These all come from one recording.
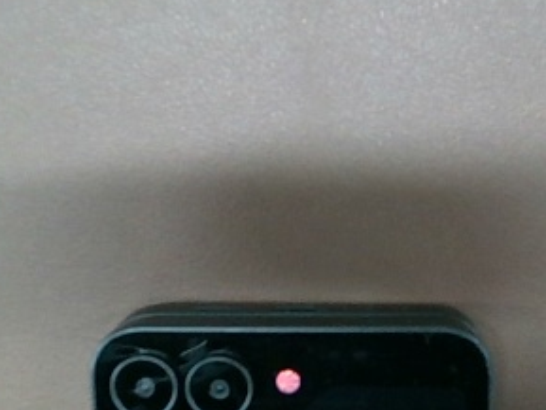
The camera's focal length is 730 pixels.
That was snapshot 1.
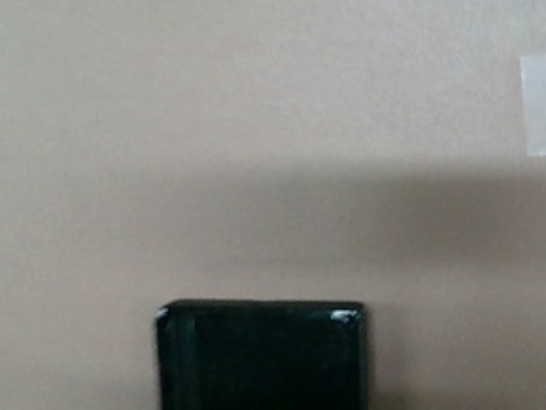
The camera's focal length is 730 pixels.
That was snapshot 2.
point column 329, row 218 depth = 0.236 m
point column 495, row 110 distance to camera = 0.217 m
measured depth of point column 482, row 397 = 0.230 m
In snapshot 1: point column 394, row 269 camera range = 0.138 m
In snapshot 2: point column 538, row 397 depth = 0.225 m
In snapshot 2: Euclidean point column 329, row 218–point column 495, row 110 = 0.062 m
